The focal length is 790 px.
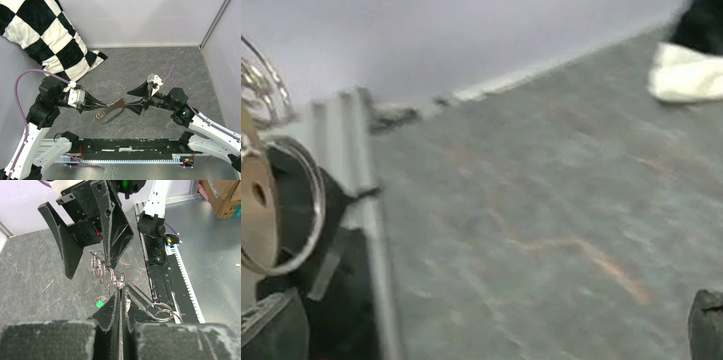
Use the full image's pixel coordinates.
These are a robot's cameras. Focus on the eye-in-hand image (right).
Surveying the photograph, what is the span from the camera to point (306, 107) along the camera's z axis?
0.813m

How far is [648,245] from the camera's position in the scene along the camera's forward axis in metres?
0.548

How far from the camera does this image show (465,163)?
675 millimetres

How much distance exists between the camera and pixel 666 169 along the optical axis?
60.0 centimetres

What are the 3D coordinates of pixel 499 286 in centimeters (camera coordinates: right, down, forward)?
(1.3, 7.6, 56.2)

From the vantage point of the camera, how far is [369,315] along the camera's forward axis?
0.565 metres

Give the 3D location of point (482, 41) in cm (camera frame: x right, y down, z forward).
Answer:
(0.1, -13.9, 80.6)

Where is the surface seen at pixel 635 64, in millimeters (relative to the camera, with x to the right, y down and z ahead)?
(137, -102, 706)

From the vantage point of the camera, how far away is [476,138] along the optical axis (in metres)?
0.697

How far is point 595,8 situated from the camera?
0.806 meters

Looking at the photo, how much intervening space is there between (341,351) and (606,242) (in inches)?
7.91

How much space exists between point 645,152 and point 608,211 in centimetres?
6.6

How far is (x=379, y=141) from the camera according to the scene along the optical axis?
0.737m

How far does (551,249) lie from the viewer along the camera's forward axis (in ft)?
1.882
